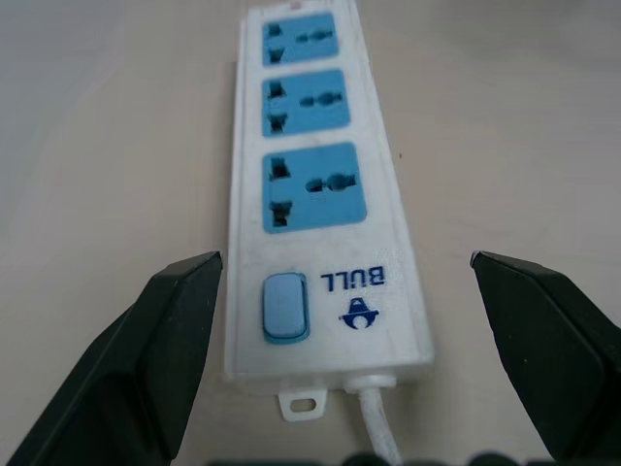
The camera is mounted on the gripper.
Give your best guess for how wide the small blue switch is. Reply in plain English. A gripper closing on the small blue switch needs an opening of about 1.3 centimeters.
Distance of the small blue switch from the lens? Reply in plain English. Looking through the camera, the small blue switch is about 11.3 centimeters away.
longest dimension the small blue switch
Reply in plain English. End to end, the small blue switch spans about 2.0 centimeters.
